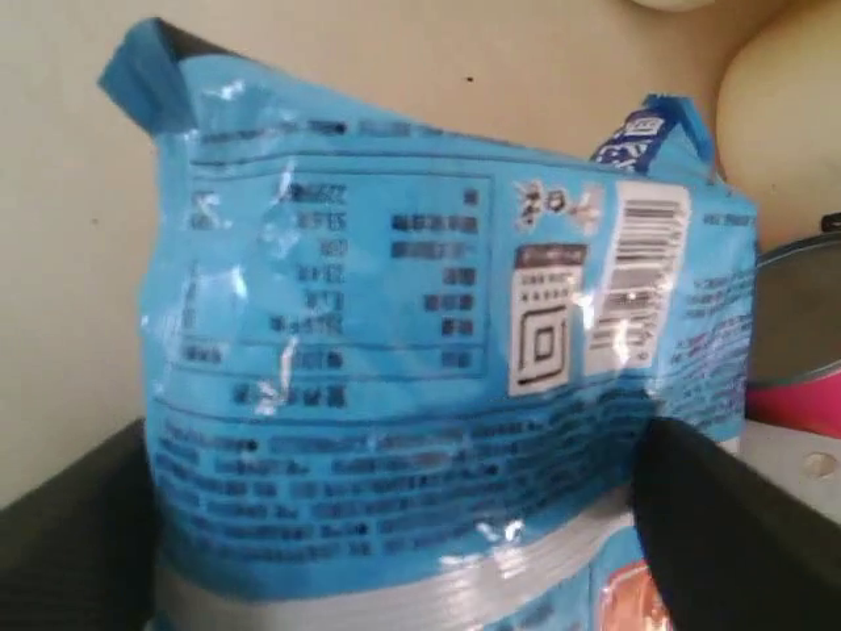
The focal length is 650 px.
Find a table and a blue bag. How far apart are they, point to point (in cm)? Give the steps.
Table: at (66, 262), depth: about 12.3 cm
Blue bag: at (393, 304), depth: about 8.4 cm
Offset across the image: about 6.4 cm
Depth offset = 12.3 - 8.4 = 3.9 cm
Total distance = sqrt(offset across the image^2 + depth offset^2) = sqrt(6.4^2 + 3.9^2) = 7.5 cm
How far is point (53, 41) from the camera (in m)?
0.127
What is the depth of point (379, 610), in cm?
8.9
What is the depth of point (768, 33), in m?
0.232
